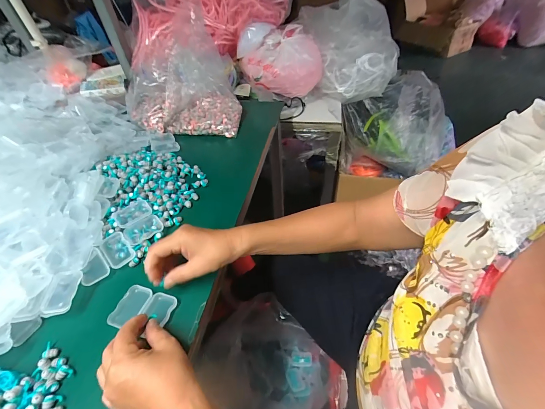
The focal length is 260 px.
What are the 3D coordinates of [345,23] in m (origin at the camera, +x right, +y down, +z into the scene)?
(0.227, -0.561, 0.814)

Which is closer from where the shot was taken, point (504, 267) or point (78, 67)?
point (504, 267)

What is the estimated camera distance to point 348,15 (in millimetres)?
793

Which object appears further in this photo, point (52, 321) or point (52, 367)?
point (52, 321)

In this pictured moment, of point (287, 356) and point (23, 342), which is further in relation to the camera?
point (287, 356)

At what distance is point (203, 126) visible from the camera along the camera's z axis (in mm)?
642

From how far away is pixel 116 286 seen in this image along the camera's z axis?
396 mm

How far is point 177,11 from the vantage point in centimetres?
75.0

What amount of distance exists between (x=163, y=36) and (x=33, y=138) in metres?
0.432

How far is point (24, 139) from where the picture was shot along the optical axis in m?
0.546

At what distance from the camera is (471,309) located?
21.4 centimetres

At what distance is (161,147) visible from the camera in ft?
2.013

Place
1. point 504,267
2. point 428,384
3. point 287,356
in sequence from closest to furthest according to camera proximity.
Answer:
point 504,267 < point 428,384 < point 287,356

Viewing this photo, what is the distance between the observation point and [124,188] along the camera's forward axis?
47.7cm

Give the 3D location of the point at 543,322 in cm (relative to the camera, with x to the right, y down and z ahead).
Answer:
(16.7, 7.2, 16.2)

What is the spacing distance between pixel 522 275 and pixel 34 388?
0.475 m

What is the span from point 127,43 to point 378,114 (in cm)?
79.7

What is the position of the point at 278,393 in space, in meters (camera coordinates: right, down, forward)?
(0.014, 0.479, 0.664)

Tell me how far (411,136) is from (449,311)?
78.0 cm

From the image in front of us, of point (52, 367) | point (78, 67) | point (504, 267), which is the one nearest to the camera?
point (504, 267)

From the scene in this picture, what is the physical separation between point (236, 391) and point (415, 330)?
566 mm

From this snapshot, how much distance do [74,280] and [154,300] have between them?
4.49 inches

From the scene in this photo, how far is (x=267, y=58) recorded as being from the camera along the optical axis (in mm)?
779
